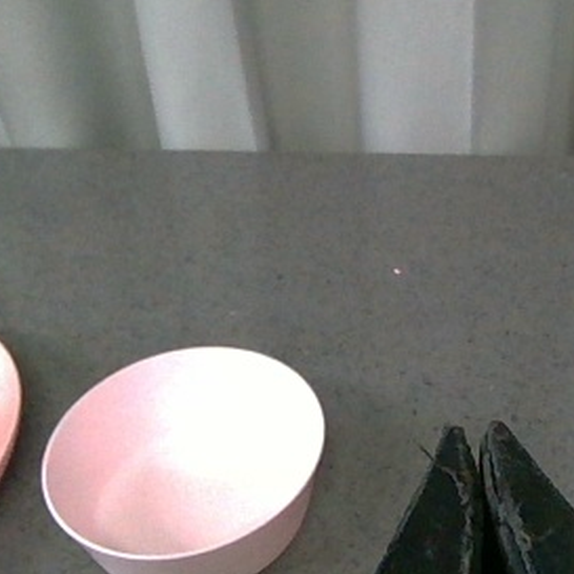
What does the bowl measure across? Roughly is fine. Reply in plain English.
My estimate is 0.12 metres.

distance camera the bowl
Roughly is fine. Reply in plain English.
Close to 0.41 metres.

